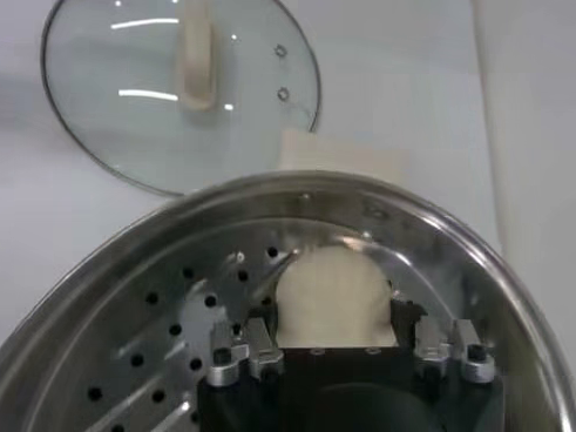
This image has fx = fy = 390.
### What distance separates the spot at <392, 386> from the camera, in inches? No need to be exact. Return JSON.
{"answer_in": 6}

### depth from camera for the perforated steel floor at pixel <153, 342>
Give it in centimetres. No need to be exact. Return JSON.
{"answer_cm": 22}

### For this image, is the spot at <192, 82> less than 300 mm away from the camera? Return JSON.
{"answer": false}

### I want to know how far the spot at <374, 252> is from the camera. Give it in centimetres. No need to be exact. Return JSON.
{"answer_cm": 26}

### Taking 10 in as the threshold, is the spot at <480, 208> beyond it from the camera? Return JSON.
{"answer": true}

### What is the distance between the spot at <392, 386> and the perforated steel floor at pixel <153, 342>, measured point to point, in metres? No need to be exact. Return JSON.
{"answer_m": 0.14}

